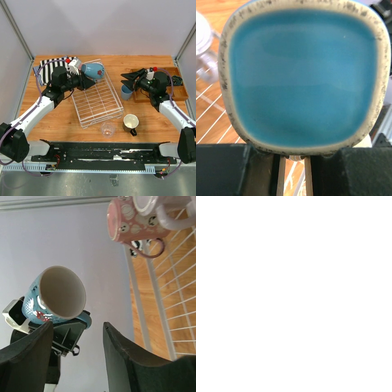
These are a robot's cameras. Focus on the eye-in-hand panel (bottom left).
<question>What's the along-axis gap between the gripper tips and the pink mug located at 134,221, in inches? Round it.</question>
<answer>Around 10 in</answer>
<question>Is the pink mug located at 134,221 positioned to the left or right of the gripper in this frame?</question>
<answer>Right</answer>
